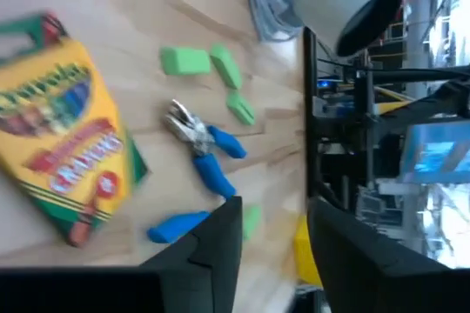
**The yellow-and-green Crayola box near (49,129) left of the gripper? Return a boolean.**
True

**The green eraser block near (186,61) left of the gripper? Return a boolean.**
True

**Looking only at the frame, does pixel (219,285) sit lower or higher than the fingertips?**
Lower

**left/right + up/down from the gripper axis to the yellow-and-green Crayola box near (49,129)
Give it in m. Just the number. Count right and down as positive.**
(-0.114, -0.020)

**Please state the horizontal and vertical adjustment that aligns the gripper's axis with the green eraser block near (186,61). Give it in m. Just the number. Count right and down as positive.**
(-0.066, -0.052)

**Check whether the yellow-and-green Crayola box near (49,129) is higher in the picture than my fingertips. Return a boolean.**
True

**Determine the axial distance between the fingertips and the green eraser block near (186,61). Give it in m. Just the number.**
0.166

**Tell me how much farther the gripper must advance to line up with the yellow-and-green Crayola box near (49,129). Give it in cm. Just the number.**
4.3

